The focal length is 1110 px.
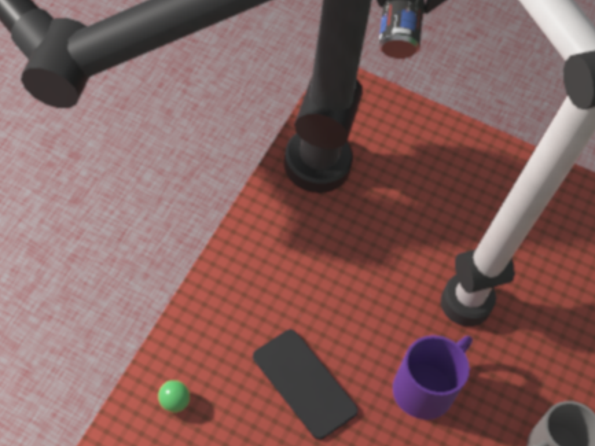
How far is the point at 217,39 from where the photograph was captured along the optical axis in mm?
2912

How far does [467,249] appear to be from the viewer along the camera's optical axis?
1.572m

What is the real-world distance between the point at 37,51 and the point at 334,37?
0.351 meters

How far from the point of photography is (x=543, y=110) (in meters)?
2.892

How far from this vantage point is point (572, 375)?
149.1cm

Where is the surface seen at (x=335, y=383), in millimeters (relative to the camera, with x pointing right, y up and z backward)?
(49, -207, -1442)

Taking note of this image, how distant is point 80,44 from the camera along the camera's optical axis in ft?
4.161

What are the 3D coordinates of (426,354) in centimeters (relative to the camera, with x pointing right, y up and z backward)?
(16.4, -16.9, -144.7)

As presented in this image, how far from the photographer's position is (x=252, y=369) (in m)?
1.448

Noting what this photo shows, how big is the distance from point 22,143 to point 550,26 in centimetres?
184.3

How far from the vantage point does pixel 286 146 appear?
5.222 feet

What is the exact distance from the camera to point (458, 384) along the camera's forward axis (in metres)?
1.421
